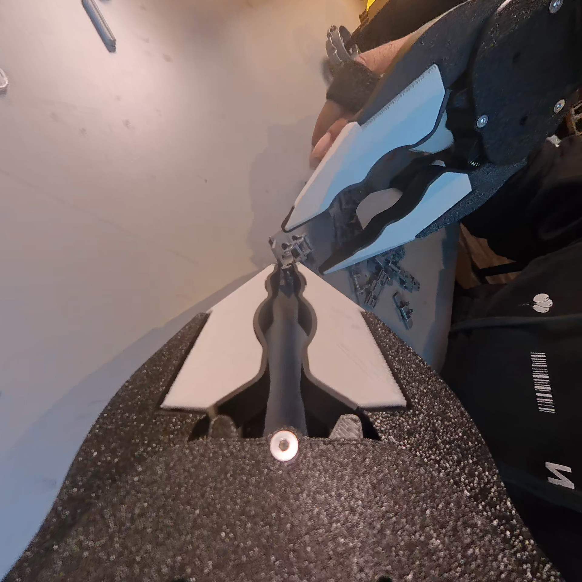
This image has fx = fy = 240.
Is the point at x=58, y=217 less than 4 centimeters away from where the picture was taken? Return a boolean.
False

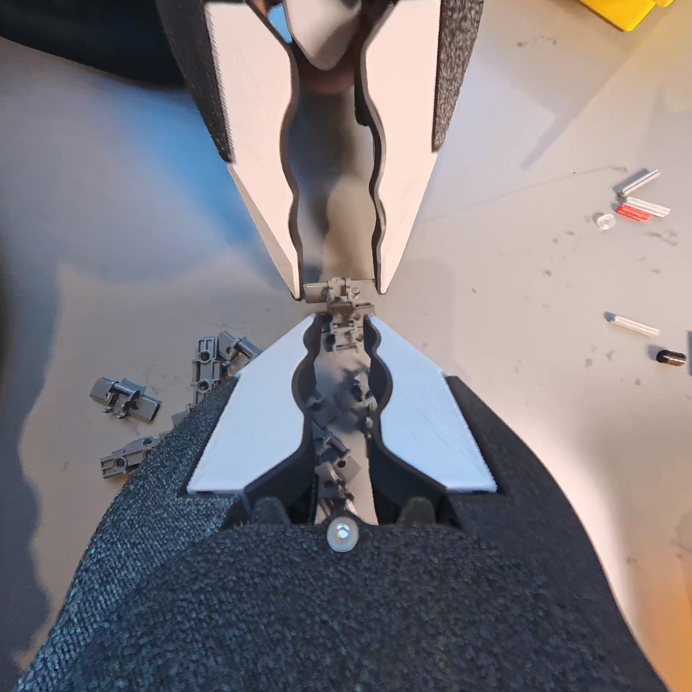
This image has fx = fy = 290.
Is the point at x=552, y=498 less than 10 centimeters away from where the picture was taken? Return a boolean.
True

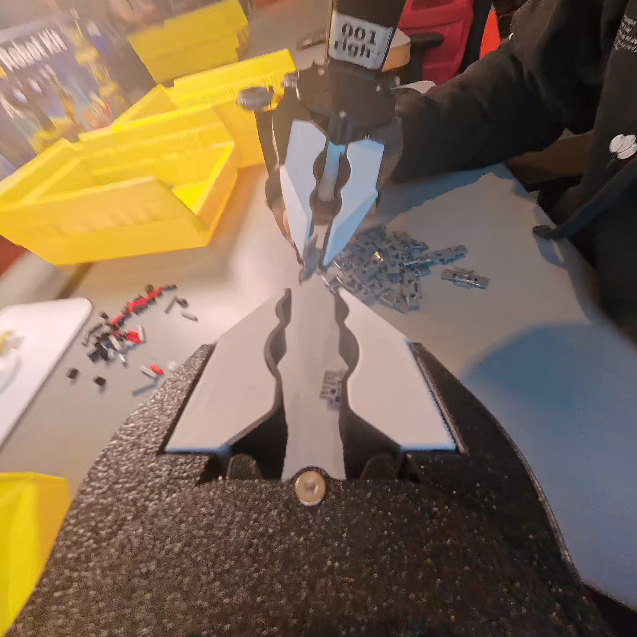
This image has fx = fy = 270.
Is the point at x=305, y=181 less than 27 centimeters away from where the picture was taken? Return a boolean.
True

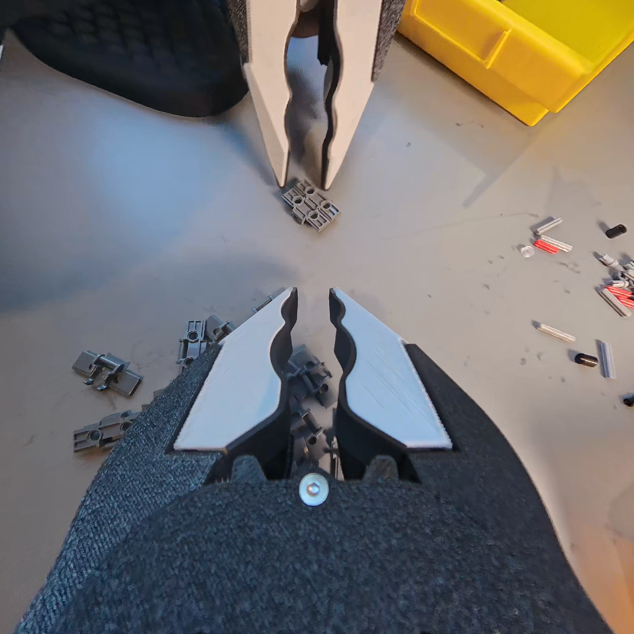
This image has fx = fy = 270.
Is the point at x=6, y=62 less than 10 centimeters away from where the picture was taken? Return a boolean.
False

